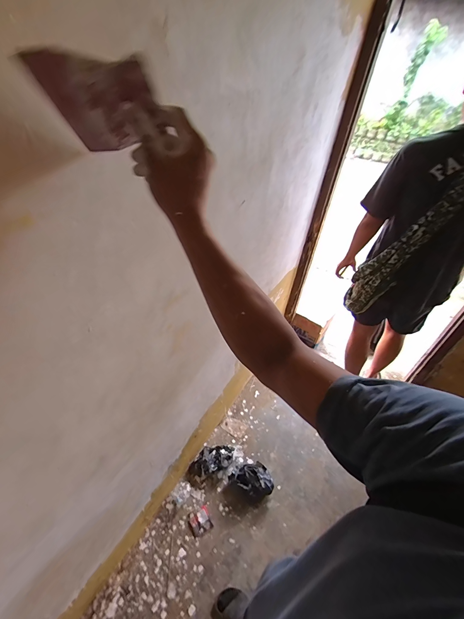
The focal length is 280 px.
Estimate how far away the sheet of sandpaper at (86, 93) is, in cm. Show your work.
Endpoints: (40, 47), (120, 150)
True size ≈ 13.2 cm
Apparent size = √((120 - 40)² + (150 - 47)²) = 130 px
Depth = focal length · true size / apparent size = 280 · 13.2 / 130 = 28.4 cm
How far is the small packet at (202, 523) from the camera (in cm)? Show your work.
Endpoints: (195, 511), (205, 534)
True size ≈ 10.8 cm
Apparent size = √((205 - 195)² + (534 - 511)²) = 25 px
Depth = focal length · true size / apparent size = 280 · 10.8 / 25 = 121.0 cm
